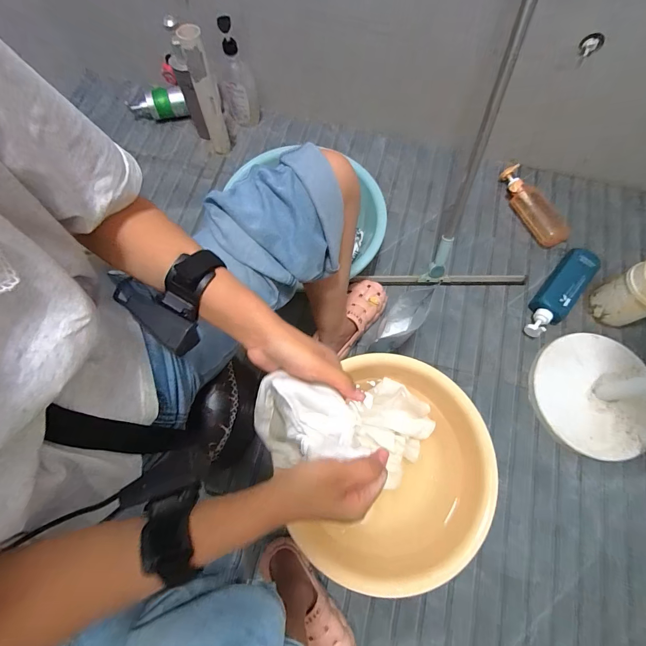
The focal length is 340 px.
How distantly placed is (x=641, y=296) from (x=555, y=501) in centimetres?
47.7

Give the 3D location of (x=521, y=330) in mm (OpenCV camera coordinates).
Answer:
(489, 20, 844)

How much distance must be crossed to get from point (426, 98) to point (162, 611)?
1.095m

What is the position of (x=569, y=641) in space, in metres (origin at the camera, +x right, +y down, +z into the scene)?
(0.462, 0.596, 0.642)

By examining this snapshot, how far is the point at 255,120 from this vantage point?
1001mm

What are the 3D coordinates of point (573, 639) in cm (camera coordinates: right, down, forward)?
(46.9, 59.3, 64.1)

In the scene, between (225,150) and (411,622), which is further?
(225,150)

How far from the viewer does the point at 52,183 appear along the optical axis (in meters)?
0.228

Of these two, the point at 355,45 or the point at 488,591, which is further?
the point at 355,45

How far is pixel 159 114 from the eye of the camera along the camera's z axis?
0.989 m

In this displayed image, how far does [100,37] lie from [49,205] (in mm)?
1095

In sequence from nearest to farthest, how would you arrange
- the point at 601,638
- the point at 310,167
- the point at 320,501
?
the point at 320,501 < the point at 310,167 < the point at 601,638

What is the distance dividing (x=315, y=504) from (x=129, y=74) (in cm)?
130.9

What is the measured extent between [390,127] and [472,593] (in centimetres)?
117.0

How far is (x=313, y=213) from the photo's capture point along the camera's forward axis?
1.537 feet

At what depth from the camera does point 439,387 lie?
52.8cm

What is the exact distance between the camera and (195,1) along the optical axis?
81.8 centimetres

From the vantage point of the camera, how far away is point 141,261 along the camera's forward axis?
0.317m

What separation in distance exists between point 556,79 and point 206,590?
1150mm

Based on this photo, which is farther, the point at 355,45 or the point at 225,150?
the point at 225,150

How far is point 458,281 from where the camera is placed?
2.857 ft

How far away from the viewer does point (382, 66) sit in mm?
845

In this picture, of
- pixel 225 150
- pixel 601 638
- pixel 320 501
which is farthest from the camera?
pixel 225 150
